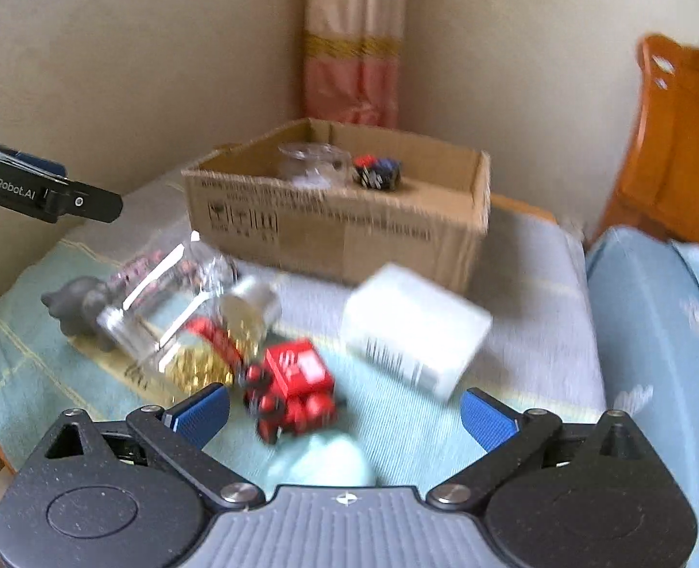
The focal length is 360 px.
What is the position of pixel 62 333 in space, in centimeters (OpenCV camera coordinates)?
(-23.7, 3.7, 22.6)

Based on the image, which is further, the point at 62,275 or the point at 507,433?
the point at 62,275

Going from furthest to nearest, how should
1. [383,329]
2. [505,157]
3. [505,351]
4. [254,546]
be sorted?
[505,157], [505,351], [383,329], [254,546]

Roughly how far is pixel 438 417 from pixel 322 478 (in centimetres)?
8.9

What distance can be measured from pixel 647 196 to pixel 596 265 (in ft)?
0.849

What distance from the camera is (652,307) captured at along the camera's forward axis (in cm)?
51.9

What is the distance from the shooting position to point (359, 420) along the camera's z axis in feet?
0.668

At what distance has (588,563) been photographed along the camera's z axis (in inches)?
1.19

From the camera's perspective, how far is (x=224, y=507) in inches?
2.03

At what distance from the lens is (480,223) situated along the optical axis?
0.252 metres

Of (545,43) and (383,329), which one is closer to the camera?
(383,329)

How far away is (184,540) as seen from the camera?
39 millimetres

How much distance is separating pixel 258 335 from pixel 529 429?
17.9 centimetres

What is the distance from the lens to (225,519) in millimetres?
46

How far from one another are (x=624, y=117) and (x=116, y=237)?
126.9cm

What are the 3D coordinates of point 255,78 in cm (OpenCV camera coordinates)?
(-20.5, -45.7, 68.5)

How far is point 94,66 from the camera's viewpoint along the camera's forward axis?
33.3 centimetres

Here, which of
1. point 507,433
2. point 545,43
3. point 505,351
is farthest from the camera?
point 545,43

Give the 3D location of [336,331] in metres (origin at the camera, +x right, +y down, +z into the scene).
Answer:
(-0.010, 0.034, 0.259)

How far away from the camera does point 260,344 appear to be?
9.43 inches

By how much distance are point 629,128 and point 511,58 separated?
42.7 cm

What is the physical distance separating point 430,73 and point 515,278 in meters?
0.911

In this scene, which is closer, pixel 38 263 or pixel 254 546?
pixel 254 546
